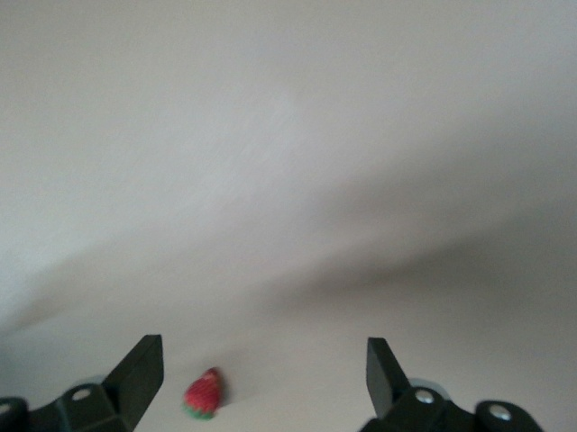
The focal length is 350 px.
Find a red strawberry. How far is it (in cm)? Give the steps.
Position in the image: (203, 396)
Edge pixels: (185, 393), (221, 393)
Apparent size = 221 - 185 = 36 px
Physical size ~ 3.0 cm
Distance from the camera = focal length * physical size / apparent size = 350 * 3.0 / 36 = 29.2 cm
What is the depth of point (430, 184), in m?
0.241
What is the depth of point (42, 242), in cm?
30.1
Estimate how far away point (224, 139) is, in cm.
26.1
